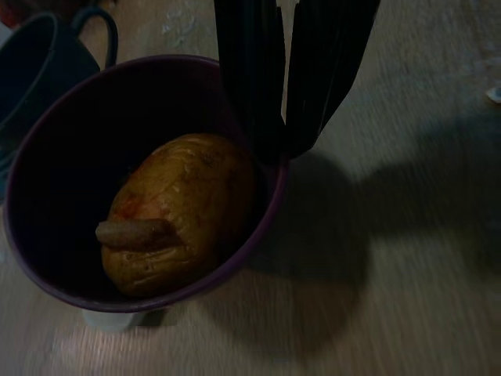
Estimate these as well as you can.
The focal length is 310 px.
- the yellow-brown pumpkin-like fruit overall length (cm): 6.7
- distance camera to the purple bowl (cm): 10.3
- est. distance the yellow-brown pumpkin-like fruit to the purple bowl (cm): 4.6
